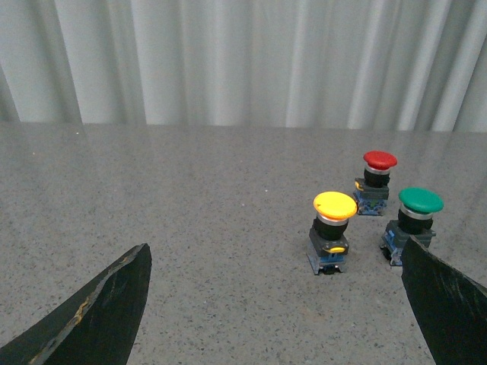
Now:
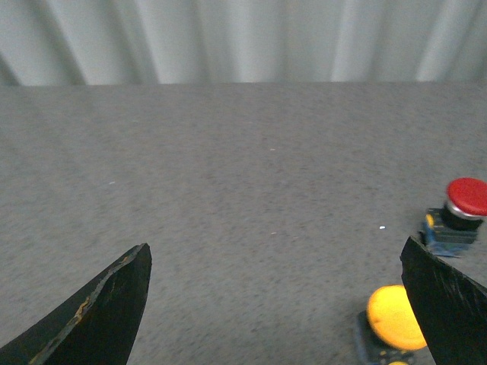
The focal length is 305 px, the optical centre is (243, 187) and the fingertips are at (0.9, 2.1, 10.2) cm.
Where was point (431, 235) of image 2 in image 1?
[359, 195]
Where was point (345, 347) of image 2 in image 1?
[302, 264]
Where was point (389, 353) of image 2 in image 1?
[331, 243]
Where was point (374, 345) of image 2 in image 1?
[320, 238]
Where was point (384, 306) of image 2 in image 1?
[324, 198]
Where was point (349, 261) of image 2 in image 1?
[303, 218]
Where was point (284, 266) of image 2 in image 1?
[253, 222]
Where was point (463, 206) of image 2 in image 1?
[374, 163]
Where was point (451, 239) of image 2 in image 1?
[373, 196]
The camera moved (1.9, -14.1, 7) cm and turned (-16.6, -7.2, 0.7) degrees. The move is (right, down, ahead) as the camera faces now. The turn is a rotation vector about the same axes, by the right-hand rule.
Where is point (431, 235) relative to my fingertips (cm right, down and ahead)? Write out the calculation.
Match in image 1: (359, 195)
Lens distortion: small
Without the rotation = (359, 195) rotated by (16.6, 7.2, -0.7) degrees = (411, 100)
Disparity in y = 100 − 235 = -135 px
Pixels from centre = 100 − 187 = -87 px
Depth = (focal length × move down − pixels from centre × move ahead) ÷ disparity = (305 × (-14.1) − (-87) × 7) ÷ (-135) = (-4300.5 − (-609)) ÷ (-135) = -3691.5 ÷ (-135) = 27.3 cm
Right of the camera ≈ 17.0 cm
Down from the camera ≈ 4.4 cm
From the fingertips = (right, down, depth) − fingertips = (17.0, 4.4, 27.3) − (0.9, 2.1, 10.2) = (16.1, 2.3, 17.1) cm
Is that point where the fingertips would close? no
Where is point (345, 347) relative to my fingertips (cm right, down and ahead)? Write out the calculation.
Match in image 1: (302, 264)
Lens distortion: small
Without the rotation = (302, 264) rotated by (16.6, 7.2, -0.7) degrees = (341, 174)
Disparity in y = 174 − 347 = -173 px
Pixels from centre = 174 − 187 = -13 px
Depth = (focal length × move down − pixels from centre × move ahead) ÷ disparity = (305 × (-14.1) − (-13) × 7) ÷ (-173) = (-4300.5 − (-91)) ÷ (-173) = -4209.5 ÷ (-173) = 24.3 cm
Right of the camera ≈ 8.3 cm
Down from the camera ≈ 13.0 cm
From the fingertips = (right, down, depth) − fingertips = (8.3, 13.0, 24.3) − (0.9, 2.1, 10.2) = (7.4, 10.9, 14.1) cm
Is that point where the fingertips would close? no
